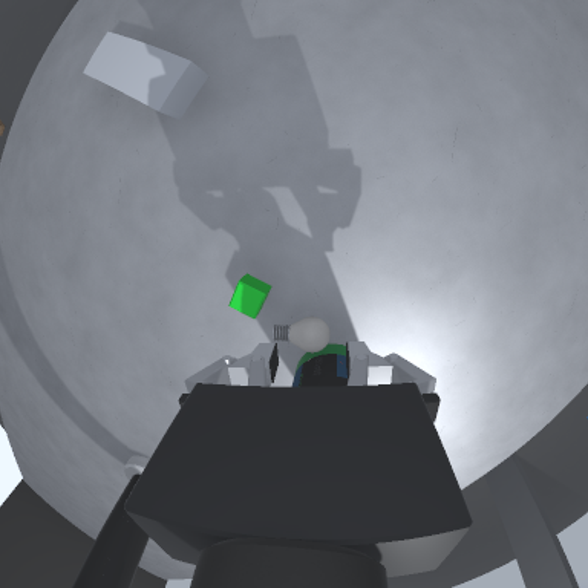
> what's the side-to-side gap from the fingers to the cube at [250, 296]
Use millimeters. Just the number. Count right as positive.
-41
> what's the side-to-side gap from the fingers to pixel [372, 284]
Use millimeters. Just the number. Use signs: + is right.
40
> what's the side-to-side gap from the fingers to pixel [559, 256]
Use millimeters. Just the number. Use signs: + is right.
200
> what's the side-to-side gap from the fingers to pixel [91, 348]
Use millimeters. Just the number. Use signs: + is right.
-241
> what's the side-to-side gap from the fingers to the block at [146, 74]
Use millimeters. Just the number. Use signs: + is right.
-112
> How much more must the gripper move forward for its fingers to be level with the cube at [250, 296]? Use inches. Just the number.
1.5
